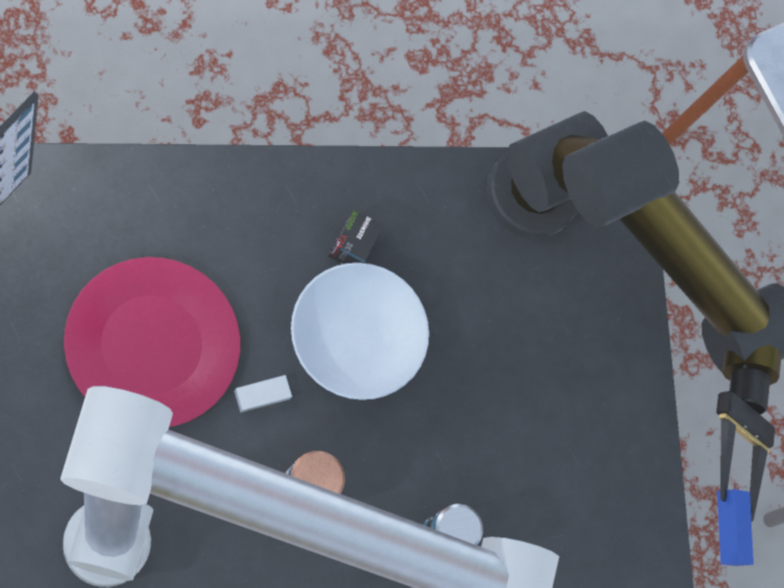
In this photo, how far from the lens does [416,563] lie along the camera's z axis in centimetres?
209.2

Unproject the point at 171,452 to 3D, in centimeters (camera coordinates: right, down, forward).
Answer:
(-22.3, 16.0, 196.4)

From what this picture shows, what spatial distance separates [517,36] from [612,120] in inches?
9.39

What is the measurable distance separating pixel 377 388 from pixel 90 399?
0.863m

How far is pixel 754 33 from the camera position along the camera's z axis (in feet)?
12.490

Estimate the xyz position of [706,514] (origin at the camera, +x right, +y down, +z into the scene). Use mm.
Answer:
(571, 402, 3543)

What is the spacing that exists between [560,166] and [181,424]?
638mm

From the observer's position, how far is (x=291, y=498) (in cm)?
202.5

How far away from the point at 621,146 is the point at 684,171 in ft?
3.797

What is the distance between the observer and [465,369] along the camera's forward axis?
9.292 ft

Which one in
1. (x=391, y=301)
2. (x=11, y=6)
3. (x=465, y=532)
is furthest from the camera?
(x=11, y=6)

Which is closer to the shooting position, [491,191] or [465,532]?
[465,532]

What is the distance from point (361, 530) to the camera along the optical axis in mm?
2060

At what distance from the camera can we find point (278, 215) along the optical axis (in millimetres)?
2831

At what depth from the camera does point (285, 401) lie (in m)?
2.766

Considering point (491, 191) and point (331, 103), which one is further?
point (331, 103)

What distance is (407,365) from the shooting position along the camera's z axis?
278.8 cm
